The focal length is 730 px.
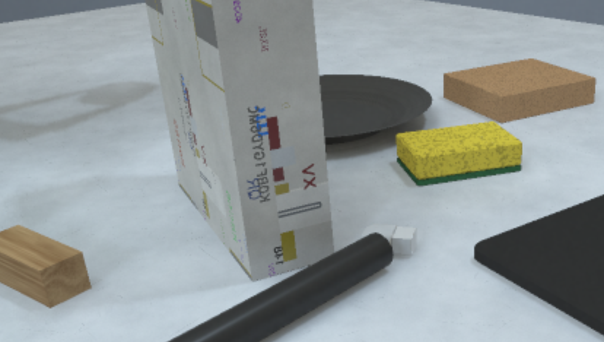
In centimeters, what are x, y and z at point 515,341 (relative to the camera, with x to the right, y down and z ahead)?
(12.2, 9.7, 40.1)

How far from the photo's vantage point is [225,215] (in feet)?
1.719

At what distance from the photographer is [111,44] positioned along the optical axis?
127.1cm

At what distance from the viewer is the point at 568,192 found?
0.583 metres

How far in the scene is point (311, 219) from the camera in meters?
0.498

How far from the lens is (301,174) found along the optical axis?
1.590ft

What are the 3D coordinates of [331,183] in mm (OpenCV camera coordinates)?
(27, 11, 645)

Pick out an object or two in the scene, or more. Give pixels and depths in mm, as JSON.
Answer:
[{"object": "sponge", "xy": [458, 152], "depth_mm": 615}, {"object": "box", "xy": [518, 89], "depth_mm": 764}]

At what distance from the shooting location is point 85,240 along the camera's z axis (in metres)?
0.582

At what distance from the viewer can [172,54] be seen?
1.839ft

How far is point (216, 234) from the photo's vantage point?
1.860 feet
